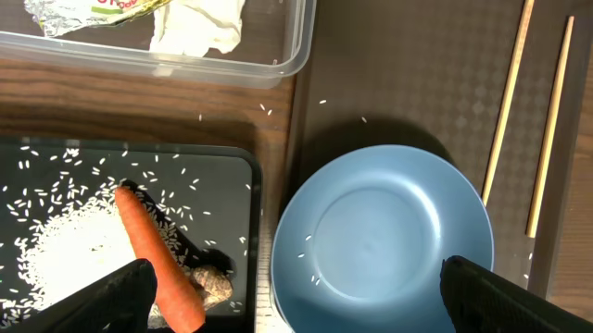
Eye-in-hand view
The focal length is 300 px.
Which is the shorter reach from the fingertips, the carrot or the chopstick near (561, 69)? The jaws are nearer to one of the carrot and the chopstick near (561, 69), namely the carrot.
Say whether the arm needs to shift left or right to align with the black tray near (225, 166). The lateral correction needed for the black tray near (225, 166) is to the left.
Along the gripper's axis, how far is the black tray near (225, 166) ahead of the jaws in millimetres? The forward offset of the black tray near (225, 166) from the gripper's fingertips along the tool axis is 185 mm.
